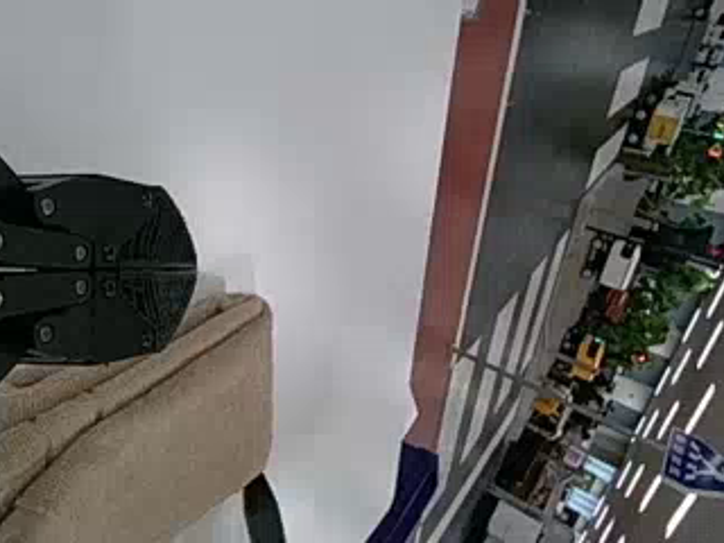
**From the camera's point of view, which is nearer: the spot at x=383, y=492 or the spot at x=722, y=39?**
That would be the spot at x=383, y=492.

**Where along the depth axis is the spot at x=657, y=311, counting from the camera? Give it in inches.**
Depth: 395.9 inches.

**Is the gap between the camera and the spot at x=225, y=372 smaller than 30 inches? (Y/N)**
Y

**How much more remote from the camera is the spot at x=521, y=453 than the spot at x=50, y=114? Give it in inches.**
That's about 323.5 inches.

